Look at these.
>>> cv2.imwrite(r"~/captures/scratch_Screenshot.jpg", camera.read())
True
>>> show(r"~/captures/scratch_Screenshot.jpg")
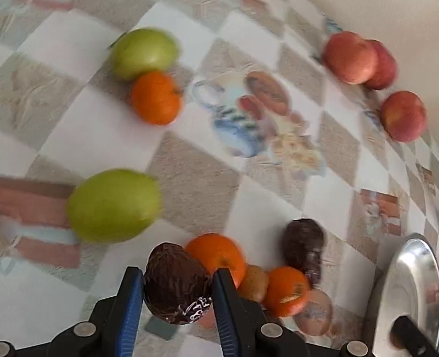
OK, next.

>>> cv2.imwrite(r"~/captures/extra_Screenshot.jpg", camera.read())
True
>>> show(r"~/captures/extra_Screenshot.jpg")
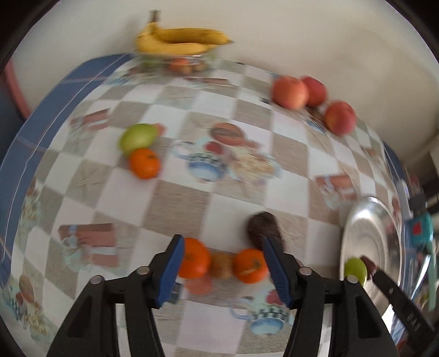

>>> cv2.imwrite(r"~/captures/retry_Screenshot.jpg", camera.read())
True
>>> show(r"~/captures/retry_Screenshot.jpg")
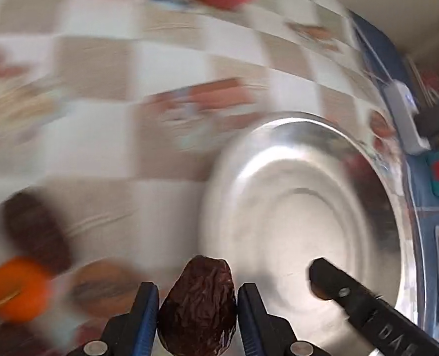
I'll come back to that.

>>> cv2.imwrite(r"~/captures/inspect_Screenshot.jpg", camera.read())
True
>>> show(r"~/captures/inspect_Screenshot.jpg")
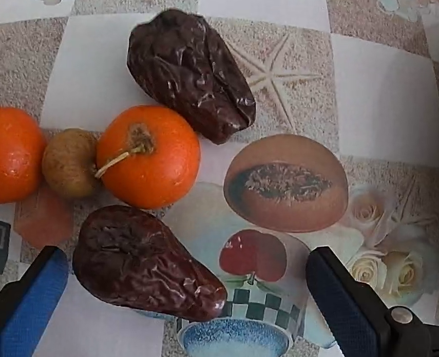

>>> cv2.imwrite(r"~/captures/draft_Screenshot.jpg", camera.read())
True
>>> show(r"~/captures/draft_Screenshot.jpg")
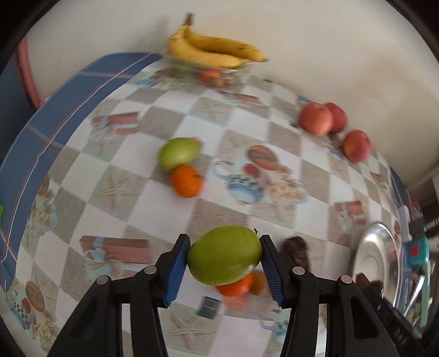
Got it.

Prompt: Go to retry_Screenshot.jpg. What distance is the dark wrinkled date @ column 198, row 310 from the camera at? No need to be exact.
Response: Roughly 10 centimeters

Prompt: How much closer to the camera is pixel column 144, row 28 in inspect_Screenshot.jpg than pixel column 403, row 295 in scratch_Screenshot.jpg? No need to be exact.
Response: 20 centimeters

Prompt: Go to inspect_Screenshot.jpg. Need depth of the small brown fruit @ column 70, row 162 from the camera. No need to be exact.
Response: Roughly 10 centimeters

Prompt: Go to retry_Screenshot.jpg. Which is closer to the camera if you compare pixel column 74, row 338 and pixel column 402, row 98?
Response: Pixel column 74, row 338

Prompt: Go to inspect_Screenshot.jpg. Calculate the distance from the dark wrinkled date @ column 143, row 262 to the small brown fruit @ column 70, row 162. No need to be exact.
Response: Roughly 4 centimeters

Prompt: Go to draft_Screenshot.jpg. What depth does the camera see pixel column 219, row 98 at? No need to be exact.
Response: Roughly 27 centimeters

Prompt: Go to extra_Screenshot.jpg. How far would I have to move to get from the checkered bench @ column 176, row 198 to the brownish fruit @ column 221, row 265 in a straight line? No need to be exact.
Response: Roughly 9 centimeters

